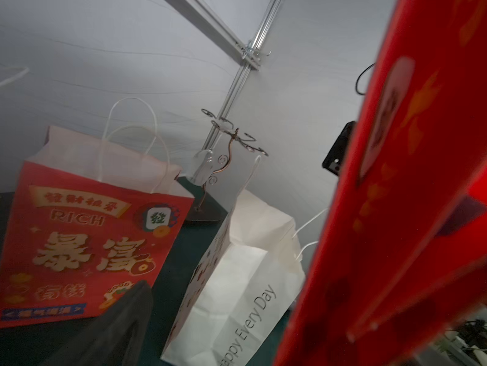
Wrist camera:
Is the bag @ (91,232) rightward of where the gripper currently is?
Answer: no
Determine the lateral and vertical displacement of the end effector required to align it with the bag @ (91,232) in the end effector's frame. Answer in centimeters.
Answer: 22 cm left; 11 cm down
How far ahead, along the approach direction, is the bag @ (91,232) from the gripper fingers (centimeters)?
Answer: 17 cm
